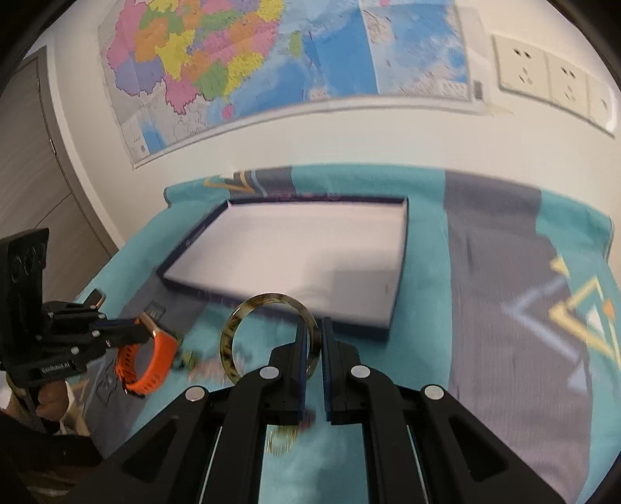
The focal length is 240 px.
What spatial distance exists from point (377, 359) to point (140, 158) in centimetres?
82.6

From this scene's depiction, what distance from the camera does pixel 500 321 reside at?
16.0 cm

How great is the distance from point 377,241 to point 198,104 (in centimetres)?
44.9

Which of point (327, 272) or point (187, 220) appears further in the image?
point (187, 220)

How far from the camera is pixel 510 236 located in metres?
0.223

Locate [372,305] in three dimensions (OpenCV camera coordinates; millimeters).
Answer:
(55, 34, 211)

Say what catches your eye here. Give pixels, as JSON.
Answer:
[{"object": "watch", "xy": [148, 361]}, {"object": "mottled brown-and-cream bangle", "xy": [268, 336]}]

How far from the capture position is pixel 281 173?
40.4cm

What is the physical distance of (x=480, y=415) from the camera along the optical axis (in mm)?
114

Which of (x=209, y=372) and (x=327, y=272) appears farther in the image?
(x=327, y=272)

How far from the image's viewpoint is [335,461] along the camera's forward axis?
122mm

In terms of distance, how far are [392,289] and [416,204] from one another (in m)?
0.170

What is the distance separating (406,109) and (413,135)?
0.041m

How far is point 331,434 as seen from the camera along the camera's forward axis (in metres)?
0.138

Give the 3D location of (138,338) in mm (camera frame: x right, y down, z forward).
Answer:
(-140, 57, 149)

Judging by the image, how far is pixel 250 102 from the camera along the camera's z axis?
337mm

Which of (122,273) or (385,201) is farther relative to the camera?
(122,273)

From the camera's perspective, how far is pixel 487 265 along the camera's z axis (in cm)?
20.6
